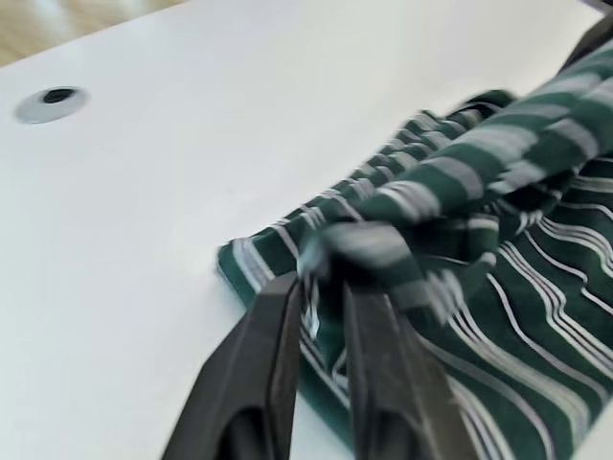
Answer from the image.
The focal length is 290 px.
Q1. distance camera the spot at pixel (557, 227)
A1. I'd say 17.7 centimetres.

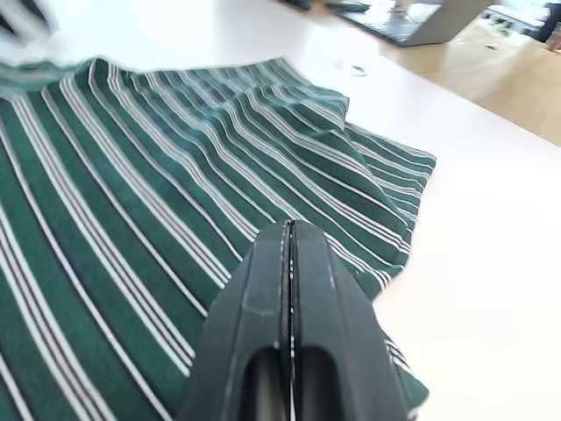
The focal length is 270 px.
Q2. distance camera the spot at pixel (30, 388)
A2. I'd say 10.9 centimetres.

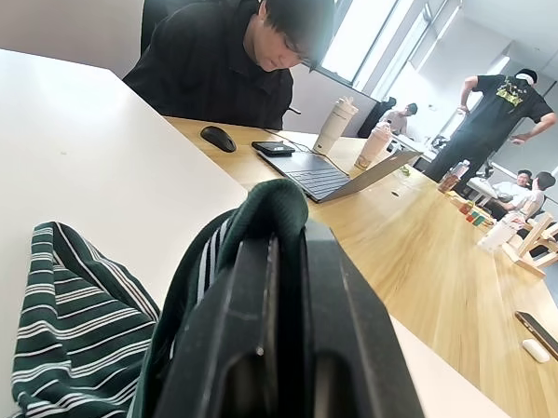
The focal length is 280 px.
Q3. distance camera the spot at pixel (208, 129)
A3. I'd say 75.8 centimetres.

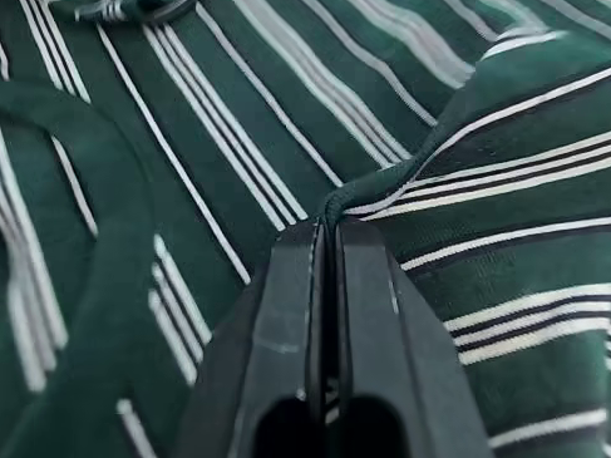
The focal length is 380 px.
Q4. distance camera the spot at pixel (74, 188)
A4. I'd say 13.1 centimetres.

